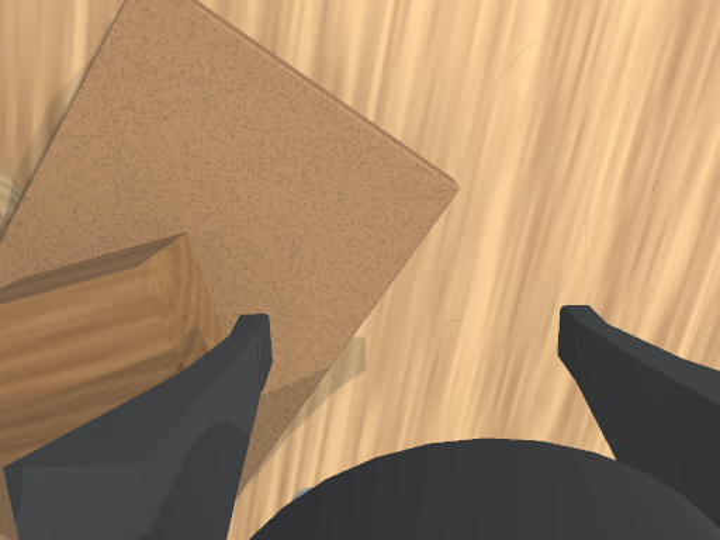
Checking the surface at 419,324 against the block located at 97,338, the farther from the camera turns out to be the surface at 419,324.
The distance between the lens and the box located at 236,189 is 20.1 cm.
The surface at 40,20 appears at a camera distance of 21.6 cm.
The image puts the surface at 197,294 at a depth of 20.1 cm.
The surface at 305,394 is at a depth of 22.0 cm.
